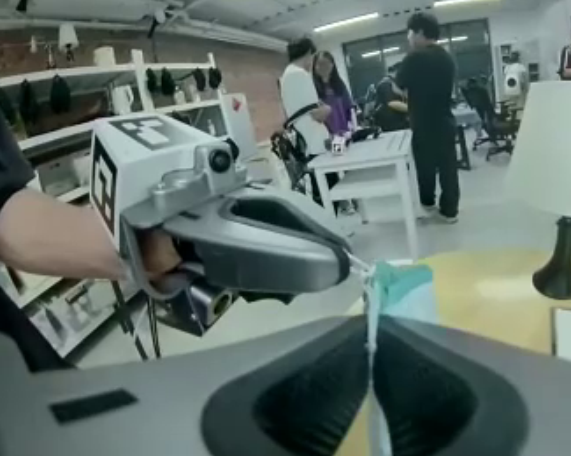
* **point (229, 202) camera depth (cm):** 18
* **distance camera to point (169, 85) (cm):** 243
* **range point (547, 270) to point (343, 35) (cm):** 534
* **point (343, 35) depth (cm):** 414
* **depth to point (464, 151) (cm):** 272
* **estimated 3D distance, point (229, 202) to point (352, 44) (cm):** 534
